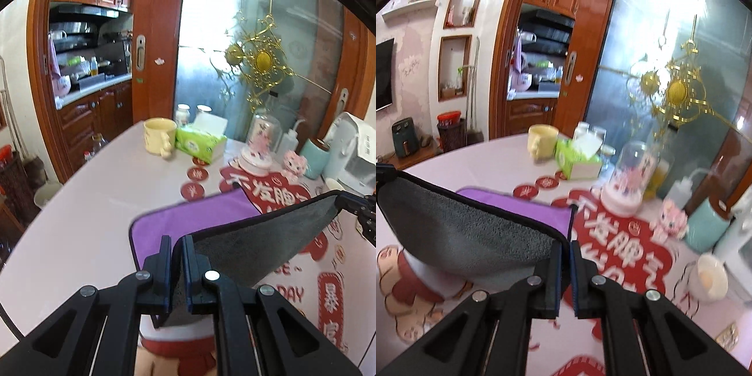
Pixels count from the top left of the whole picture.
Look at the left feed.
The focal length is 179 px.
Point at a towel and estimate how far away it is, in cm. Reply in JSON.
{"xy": [255, 245], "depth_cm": 13.4}
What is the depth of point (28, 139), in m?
0.981
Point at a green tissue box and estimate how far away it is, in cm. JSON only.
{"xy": [200, 144], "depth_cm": 47.9}
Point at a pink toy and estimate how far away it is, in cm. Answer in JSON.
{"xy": [294, 164], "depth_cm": 46.4}
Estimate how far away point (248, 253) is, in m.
0.135
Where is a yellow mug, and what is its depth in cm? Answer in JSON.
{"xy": [160, 141], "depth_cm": 46.7}
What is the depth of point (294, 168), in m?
0.469
